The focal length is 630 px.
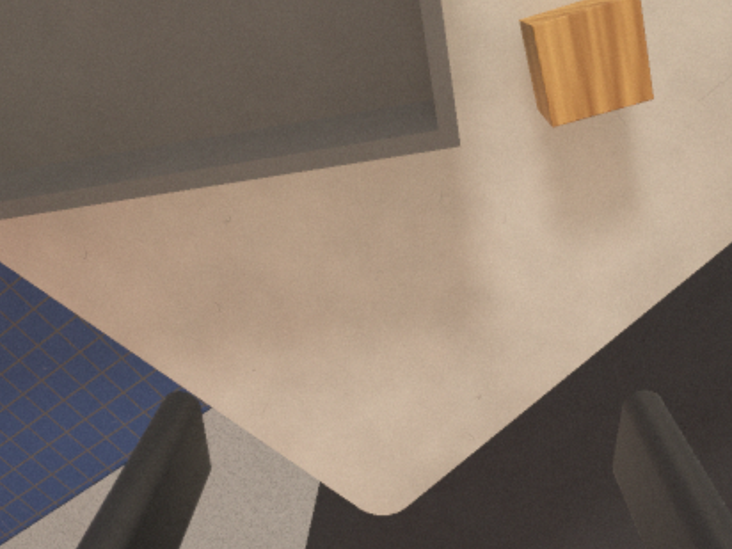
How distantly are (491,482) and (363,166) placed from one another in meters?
0.488

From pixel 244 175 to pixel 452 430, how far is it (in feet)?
0.558

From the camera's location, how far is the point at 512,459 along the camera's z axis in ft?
2.143

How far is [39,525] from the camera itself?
1.433m

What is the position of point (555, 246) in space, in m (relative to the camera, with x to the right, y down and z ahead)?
(0.079, -0.012, 0.260)

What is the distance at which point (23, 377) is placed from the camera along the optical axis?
0.315m

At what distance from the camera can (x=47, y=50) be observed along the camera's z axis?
9.58 inches

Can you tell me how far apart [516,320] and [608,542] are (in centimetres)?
32.4

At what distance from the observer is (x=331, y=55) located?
234mm

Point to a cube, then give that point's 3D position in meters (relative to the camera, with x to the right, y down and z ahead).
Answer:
(588, 57), at (0.071, -0.069, 0.198)

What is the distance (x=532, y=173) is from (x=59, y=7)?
187mm

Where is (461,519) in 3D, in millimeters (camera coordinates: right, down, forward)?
(96, 247, 635)

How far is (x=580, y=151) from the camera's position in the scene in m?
0.243

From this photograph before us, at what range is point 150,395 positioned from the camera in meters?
0.313

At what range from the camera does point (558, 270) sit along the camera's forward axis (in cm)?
26.5
